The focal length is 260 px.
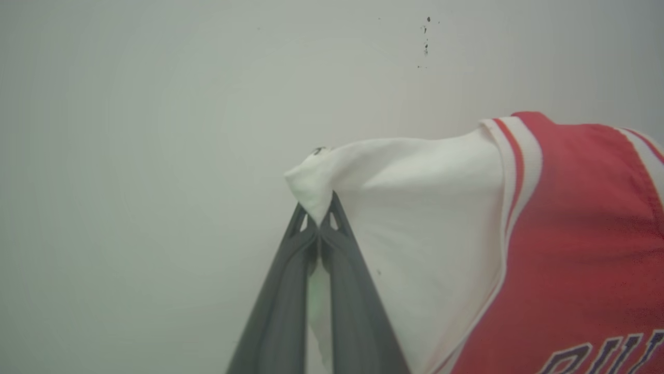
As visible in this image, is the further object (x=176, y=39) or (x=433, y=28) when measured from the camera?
(x=433, y=28)

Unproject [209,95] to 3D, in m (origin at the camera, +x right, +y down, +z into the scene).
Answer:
(-0.161, -0.112, 0.338)

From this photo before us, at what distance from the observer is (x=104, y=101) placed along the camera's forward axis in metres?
0.312

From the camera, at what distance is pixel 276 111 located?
0.359 metres

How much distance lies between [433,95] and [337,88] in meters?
0.152

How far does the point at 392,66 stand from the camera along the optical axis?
1.227ft

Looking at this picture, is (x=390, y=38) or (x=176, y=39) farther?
(x=390, y=38)

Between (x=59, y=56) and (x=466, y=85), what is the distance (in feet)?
1.820

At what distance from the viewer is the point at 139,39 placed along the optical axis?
307 millimetres

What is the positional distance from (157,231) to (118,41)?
0.836 ft

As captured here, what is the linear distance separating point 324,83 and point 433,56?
174 mm

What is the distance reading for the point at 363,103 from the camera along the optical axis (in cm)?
37.7

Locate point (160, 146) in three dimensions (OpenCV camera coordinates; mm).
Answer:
(-223, -44, 332)

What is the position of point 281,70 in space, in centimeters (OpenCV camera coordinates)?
(-6.7, -15.0, 34.9)

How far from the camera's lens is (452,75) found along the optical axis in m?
0.388

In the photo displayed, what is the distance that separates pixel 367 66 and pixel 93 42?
35.1 cm

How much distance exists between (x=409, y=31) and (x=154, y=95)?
364 millimetres

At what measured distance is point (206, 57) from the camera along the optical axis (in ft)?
1.077

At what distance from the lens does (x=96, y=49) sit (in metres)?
0.298

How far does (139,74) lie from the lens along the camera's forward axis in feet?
1.032
